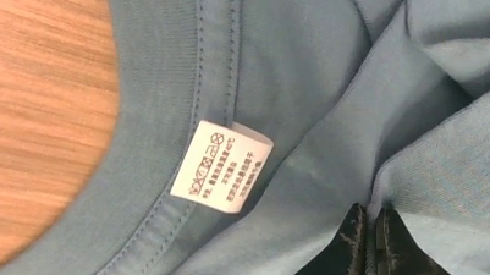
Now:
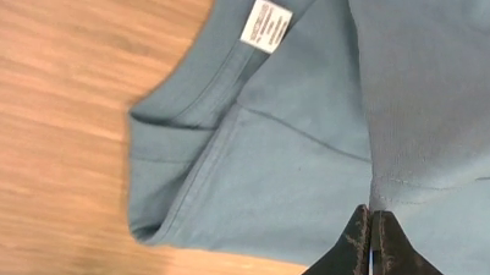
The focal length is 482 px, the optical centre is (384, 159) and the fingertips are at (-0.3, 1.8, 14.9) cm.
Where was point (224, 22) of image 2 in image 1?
[138, 155]
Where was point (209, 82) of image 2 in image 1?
[114, 252]
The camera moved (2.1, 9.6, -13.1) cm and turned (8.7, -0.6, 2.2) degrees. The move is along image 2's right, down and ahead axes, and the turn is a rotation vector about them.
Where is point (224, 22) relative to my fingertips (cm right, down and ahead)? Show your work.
Same point in image 1: (138, 155)
Lens distortion: small
Corrected for the turn = (138, 155) rotated by (-8.7, 0.6, -2.2) degrees = (143, 238)
Shift in y = 238 - 22 = 216 px
Pixels from centre = 238 - 159 = 79 px
Depth = (focal length * move down - pixels from centre * move ahead) / shift = (482 * 9.6 - 79 * (-13.1)) / 216 = (4627.2 - (-1034.9)) / 216 = 5662.1 / 216 = 26.2 cm
Right of the camera = (x - centre x) * depth / focal length = (224 - 384) * 26.2 / 482 = -8.7 cm
Down from the camera = (y - centre y) * depth / focal length = (22 - 159) * 26.2 / 482 = -7.4 cm
Offset = (right, down, depth) - fingertips = (-8.7, -7.4, 26.2) - (-0.3, 1.8, 14.9) = (-8.4, -9.2, 11.3) cm
Between the fingers? no
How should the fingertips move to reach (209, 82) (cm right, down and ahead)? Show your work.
Same point in image 1: (114, 252)
Lens distortion: small
Corrected for the turn = (114, 252) rotated by (-8.7, 0.6, -2.2) degrees = (114, 341)
Shift in y = 341 - 82 = 259 px
Pixels from centre = 341 - 159 = 182 px
Depth = (focal length * move down - pixels from centre * move ahead) / shift = (482 * 9.6 - 182 * (-13.1)) / 259 = (4627.2 - (-2384.2)) / 259 = 7011.4 / 259 = 27.1 cm
Right of the camera = (x - centre x) * depth / focal length = (209 - 384) * 27.1 / 482 = -9.8 cm
Down from the camera = (y - centre y) * depth / focal length = (82 - 159) * 27.1 / 482 = -4.3 cm
Offset = (right, down, depth) - fingertips = (-9.8, -4.3, 27.1) - (-0.3, 1.8, 14.9) = (-9.5, -6.1, 12.2) cm
Between the fingers? no
